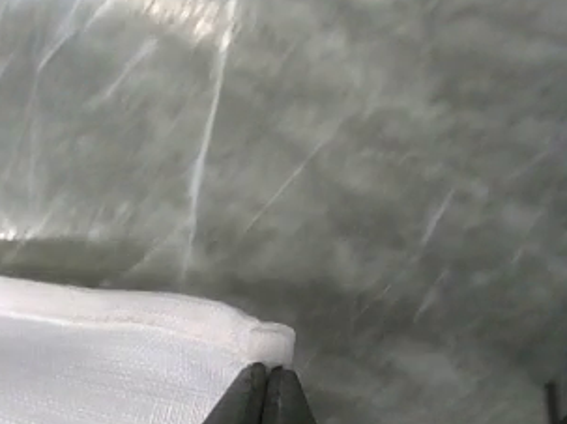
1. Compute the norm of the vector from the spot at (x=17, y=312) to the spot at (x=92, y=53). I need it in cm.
7 cm
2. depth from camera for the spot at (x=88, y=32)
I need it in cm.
20 cm
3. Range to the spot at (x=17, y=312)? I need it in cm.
21 cm
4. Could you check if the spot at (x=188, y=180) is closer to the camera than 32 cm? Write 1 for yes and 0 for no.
1
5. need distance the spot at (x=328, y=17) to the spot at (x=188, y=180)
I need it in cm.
6 cm
